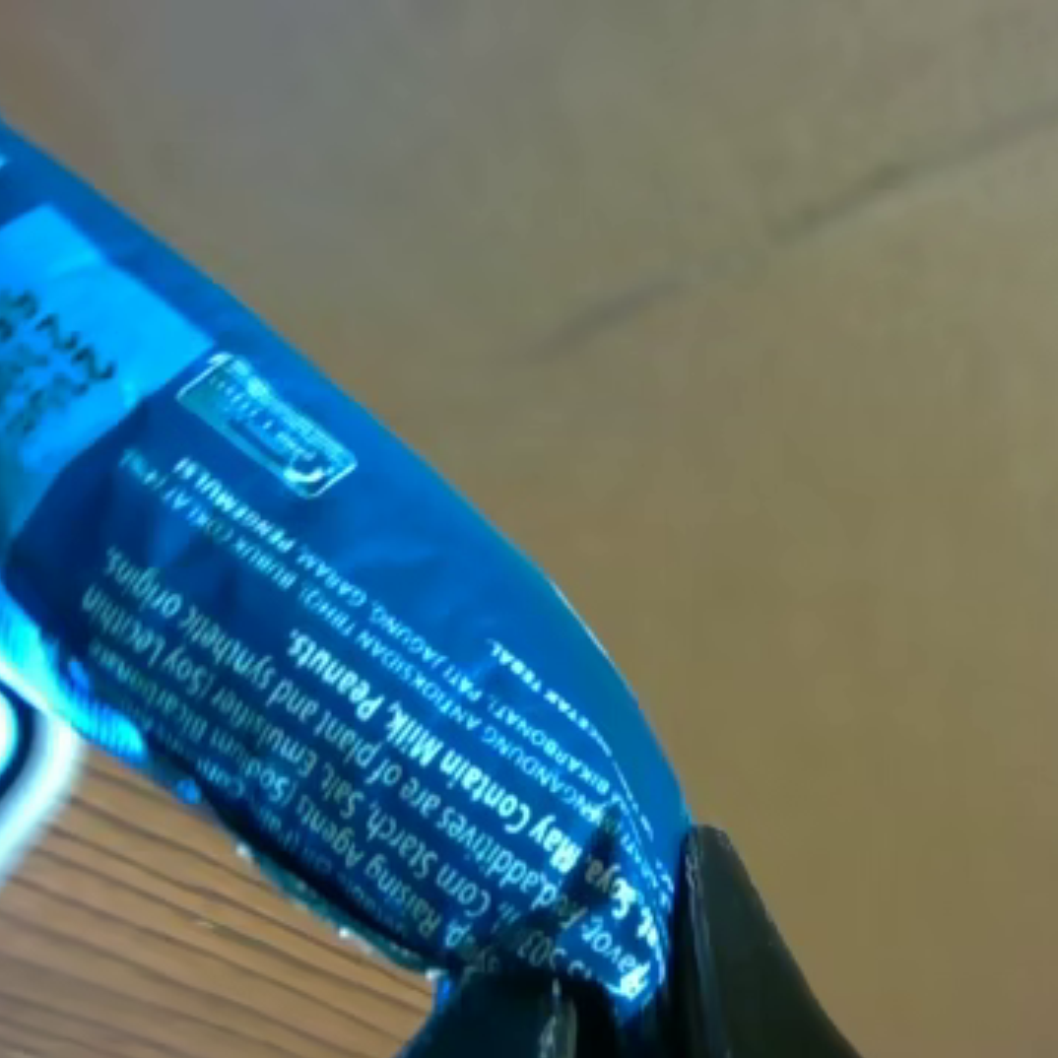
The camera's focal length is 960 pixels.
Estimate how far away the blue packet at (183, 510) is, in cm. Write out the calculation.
Physical span ~ 3.5 cm
Edge pixels: (32, 687), (309, 364)
Apparent span = sqrt((309 - 32)**2 + (687 - 364)**2) = 426 px
Depth = focal length * physical span / apparent span = 960 * 3.5 / 426 = 7.9 cm
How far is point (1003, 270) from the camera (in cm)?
19.5
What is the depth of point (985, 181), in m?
0.182
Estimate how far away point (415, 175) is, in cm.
18.3
